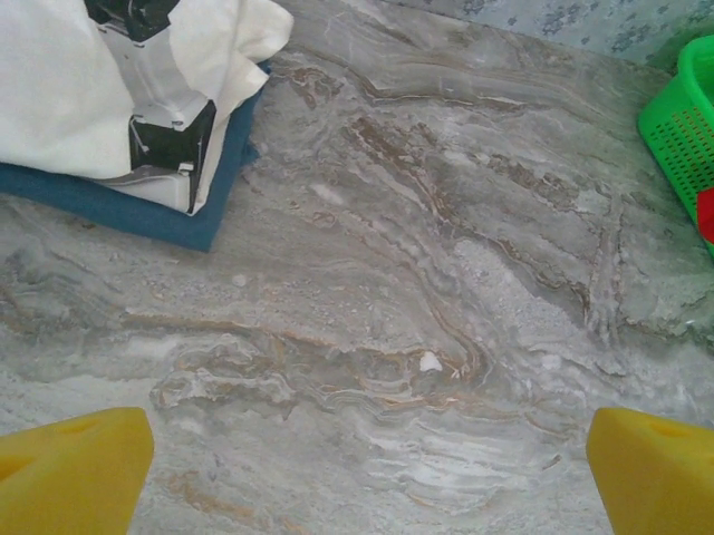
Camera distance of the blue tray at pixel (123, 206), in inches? 11.7in
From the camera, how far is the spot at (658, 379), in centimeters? 46.6cm
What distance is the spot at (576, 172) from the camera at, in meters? 0.518m
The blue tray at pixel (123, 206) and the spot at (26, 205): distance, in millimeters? 92mm
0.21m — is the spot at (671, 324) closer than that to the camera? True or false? false
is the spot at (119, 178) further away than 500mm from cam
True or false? false
